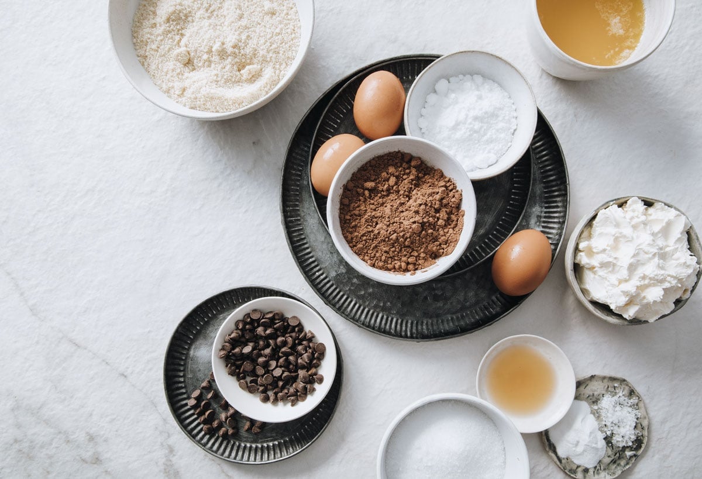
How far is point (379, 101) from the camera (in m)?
0.654
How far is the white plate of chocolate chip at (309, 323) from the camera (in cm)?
69.4
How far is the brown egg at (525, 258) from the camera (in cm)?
65.5
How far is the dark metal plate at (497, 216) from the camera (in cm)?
69.3
